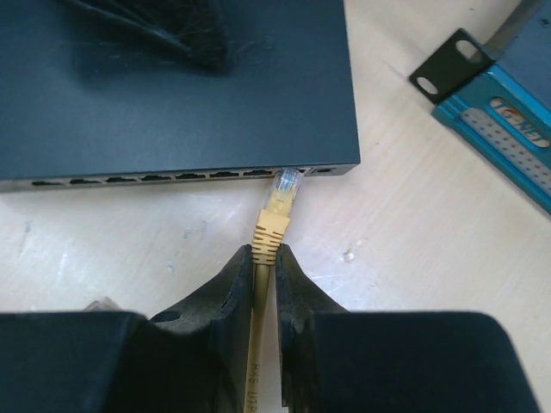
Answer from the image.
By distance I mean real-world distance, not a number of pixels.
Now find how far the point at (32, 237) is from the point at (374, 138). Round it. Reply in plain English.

roughly 17 centimeters

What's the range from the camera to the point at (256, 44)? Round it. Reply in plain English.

Approximately 15 centimeters.

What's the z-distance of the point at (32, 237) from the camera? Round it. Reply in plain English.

It's roughly 15 centimeters from the lens.

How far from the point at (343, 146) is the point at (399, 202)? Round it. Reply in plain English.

Best guess: 5 centimeters.

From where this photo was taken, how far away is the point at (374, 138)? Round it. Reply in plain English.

Around 17 centimeters.

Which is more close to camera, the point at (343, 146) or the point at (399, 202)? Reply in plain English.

The point at (343, 146) is nearer.

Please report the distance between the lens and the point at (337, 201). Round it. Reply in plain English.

Estimated at 17 centimeters.

